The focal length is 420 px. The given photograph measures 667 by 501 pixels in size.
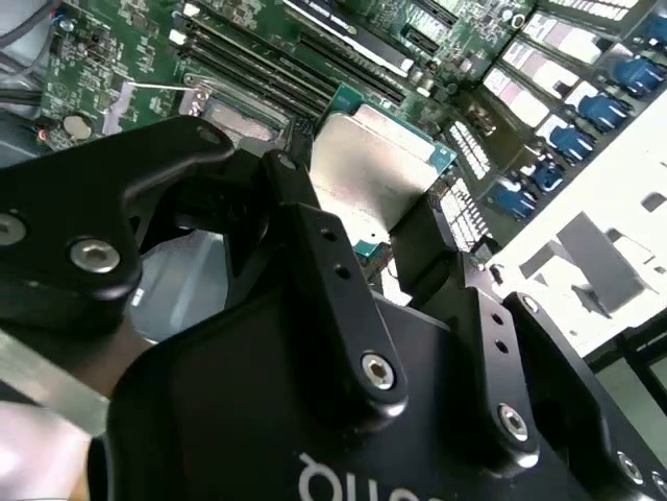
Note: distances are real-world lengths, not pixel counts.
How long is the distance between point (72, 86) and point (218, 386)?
34.3cm

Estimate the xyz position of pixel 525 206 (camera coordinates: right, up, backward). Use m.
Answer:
(0.109, 0.024, -0.231)

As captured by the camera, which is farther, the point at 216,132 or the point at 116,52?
the point at 116,52

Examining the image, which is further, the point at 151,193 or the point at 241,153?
the point at 241,153

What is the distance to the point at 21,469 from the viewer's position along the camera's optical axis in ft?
1.23

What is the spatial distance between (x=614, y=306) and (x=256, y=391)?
307 millimetres

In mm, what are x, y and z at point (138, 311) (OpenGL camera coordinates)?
(-135, -43, -287)

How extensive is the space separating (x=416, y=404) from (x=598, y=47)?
22.4 cm

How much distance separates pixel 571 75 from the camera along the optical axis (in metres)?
0.22

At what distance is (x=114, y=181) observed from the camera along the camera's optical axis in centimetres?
7.8

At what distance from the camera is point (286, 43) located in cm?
29.5

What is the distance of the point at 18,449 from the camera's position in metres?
0.38

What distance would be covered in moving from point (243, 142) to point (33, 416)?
1.365 feet

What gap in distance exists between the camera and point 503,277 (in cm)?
22.5

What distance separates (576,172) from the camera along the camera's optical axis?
0.20m

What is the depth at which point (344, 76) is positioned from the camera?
1.009 ft

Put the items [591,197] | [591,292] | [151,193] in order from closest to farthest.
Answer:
[151,193] < [591,197] < [591,292]

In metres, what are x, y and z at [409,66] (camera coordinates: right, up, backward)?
(0.046, 0.108, -0.243)

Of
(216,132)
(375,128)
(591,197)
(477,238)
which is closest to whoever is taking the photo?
(216,132)

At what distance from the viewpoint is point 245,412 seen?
0.06 meters

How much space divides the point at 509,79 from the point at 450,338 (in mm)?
242

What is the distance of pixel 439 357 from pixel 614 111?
0.596 feet

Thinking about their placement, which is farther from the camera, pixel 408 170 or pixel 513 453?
pixel 408 170
